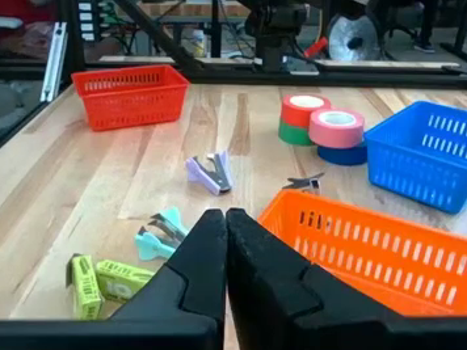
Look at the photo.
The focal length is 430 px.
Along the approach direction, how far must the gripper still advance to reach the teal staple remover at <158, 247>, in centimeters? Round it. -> 21 cm
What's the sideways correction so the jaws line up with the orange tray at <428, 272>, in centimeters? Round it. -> right: 15 cm
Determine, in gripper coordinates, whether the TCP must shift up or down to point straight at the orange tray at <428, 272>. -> down
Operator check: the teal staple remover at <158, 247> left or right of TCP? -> left
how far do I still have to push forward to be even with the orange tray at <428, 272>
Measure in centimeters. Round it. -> 16 cm
